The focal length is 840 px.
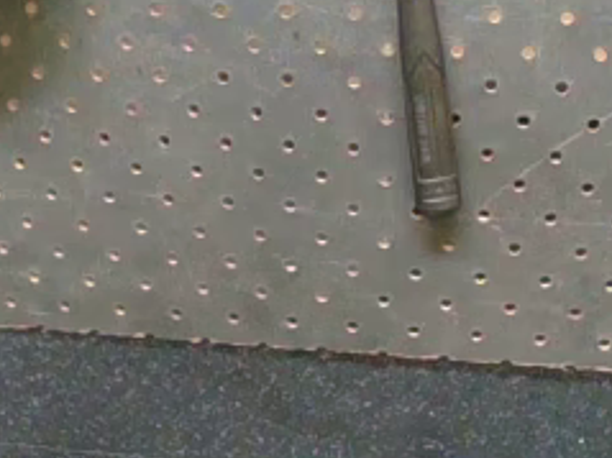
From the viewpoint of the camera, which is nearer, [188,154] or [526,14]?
[526,14]

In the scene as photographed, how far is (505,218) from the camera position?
0.320 meters

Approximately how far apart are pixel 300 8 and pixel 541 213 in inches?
4.68

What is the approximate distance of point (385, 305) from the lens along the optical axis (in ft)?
1.132

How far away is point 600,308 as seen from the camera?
325 mm

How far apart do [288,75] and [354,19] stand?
0.109ft

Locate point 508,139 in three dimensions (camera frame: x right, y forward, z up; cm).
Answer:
(7.6, 30.9, 3.3)

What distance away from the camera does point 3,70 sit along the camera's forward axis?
1.124 feet

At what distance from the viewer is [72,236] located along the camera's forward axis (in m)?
0.364

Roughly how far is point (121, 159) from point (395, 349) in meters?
0.137

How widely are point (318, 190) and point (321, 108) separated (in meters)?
0.033

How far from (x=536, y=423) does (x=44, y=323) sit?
8.59 inches

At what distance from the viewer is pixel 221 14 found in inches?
12.41

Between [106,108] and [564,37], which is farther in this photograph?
[106,108]

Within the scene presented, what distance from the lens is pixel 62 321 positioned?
38.1 cm

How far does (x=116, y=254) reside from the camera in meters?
0.363

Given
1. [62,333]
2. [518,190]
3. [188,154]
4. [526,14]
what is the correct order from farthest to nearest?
[62,333] → [188,154] → [518,190] → [526,14]

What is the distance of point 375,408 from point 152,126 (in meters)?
0.142

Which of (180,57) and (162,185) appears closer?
(180,57)

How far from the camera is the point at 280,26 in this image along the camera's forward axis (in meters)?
0.312

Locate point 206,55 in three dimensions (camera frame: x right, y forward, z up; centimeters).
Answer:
(-3.8, 32.2, 6.6)

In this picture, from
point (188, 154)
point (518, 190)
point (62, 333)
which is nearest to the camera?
point (518, 190)

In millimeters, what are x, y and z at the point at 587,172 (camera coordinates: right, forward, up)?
(105, 307, 21)
